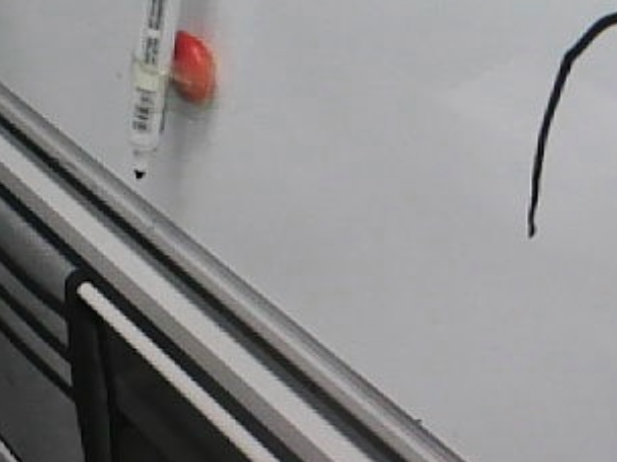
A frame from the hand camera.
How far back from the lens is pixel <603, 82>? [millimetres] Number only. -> 259
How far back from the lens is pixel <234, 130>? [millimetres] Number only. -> 401
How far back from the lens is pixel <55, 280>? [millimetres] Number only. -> 619
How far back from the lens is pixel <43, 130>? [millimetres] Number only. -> 546
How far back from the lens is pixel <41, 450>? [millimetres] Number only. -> 796
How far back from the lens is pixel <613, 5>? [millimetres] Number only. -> 250
